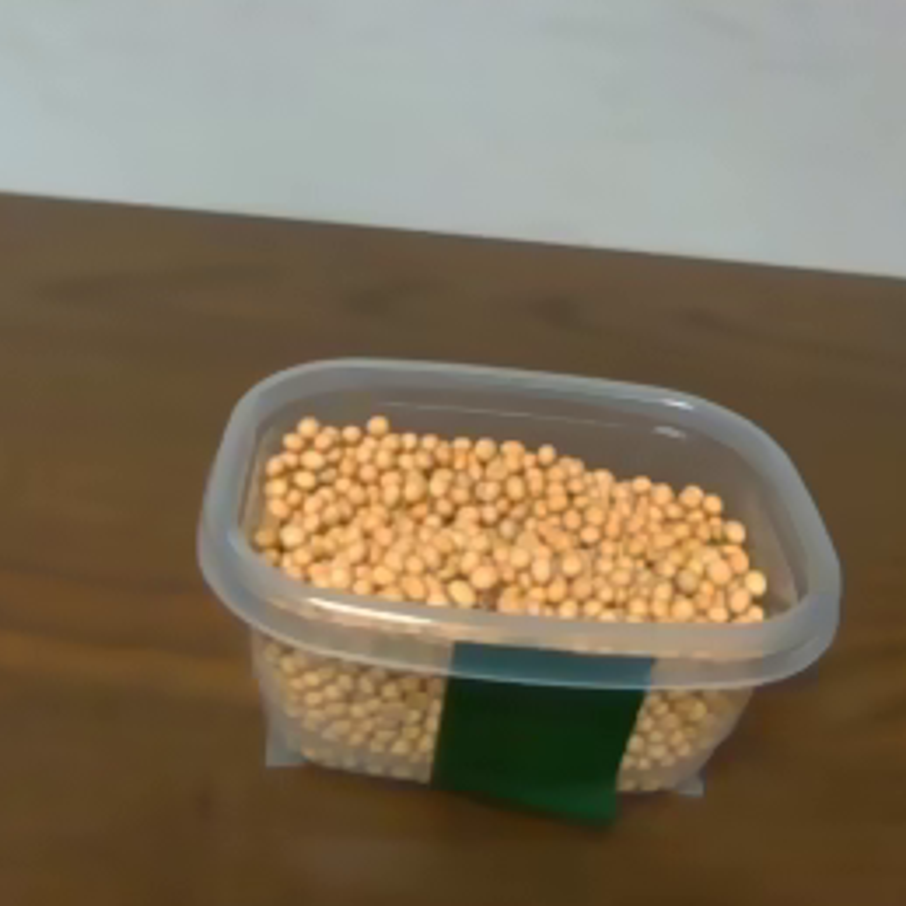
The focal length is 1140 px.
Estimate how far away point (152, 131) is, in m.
0.591
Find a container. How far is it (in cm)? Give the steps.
Position in the image: (376, 659)
Edges: (202, 560), (838, 590)
Apparent size = √((838 − 202)² + (590 − 560)²) = 637 px
Physical size ≈ 15.2 cm
Distance = focal length × physical size / apparent size = 1140 × 15.2 / 637 = 27.2 cm
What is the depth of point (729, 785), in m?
0.306
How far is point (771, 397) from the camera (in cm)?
49.1
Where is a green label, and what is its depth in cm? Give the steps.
Position in the image: (533, 739)
Edges: (447, 701), (624, 742)
Apparent size = √((624 − 447)² + (742 − 701)²) = 182 px
Physical size ≈ 4.5 cm
Distance = focal length × physical size / apparent size = 1140 × 4.5 / 182 = 28.2 cm
